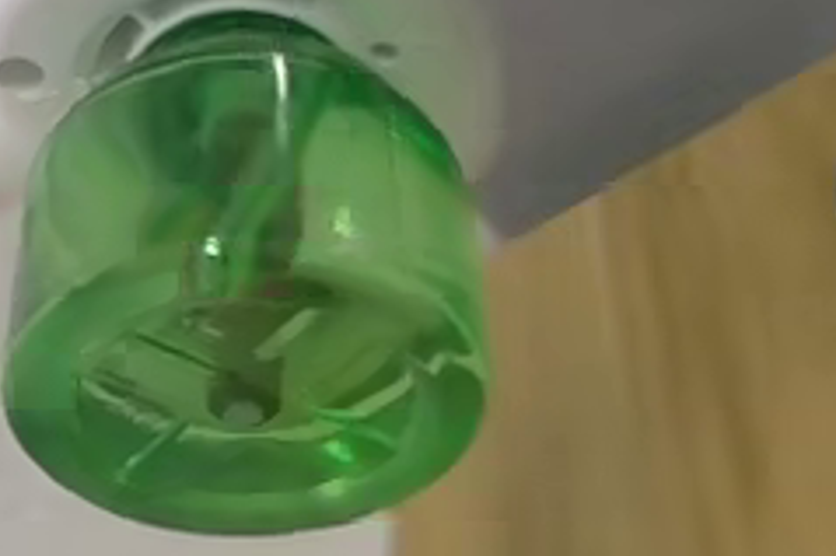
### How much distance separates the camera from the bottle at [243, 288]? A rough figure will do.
11 centimeters

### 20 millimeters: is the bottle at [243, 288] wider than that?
Yep

